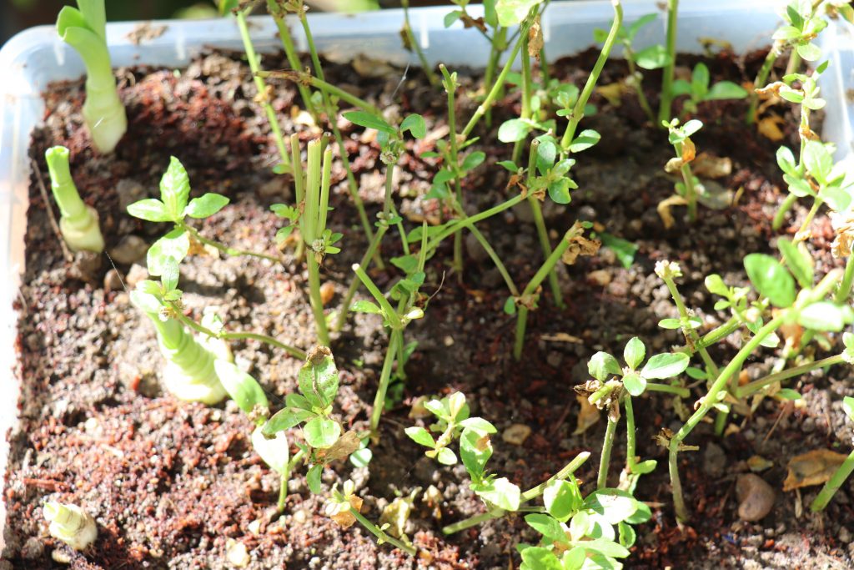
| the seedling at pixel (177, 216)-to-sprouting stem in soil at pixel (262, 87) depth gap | 11.8 cm |
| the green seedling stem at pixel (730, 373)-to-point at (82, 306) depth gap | 12.8 cm |
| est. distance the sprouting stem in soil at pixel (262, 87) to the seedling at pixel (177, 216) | 13.9 cm |
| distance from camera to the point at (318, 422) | 49.0 cm |
